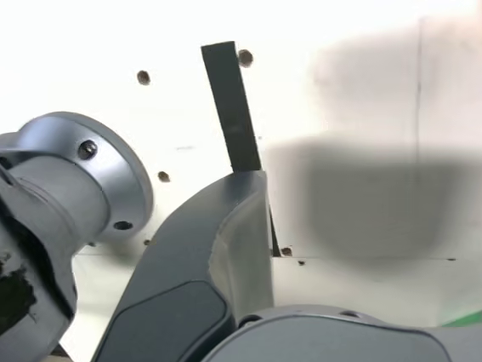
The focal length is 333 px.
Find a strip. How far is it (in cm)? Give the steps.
Location: (232, 107)
Edge pixels: (217, 111), (247, 105)
Size in pixels = sqrt((247 - 217)^2 + (111 - 105)^2) = 31 px
True size: about 1.9 cm
Depth = focal length * true size / size in pixels = 333 * 1.9 / 31 = 20.4 cm
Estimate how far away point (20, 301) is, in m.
0.164
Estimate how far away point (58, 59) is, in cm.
20.2
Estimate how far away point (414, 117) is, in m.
0.177
